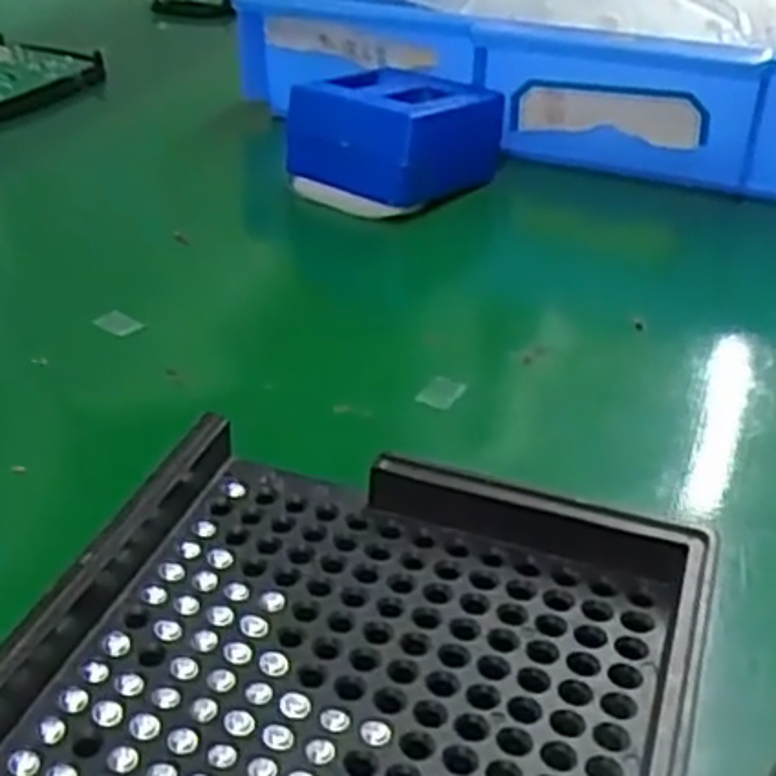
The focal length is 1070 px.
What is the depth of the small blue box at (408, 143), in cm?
34.4
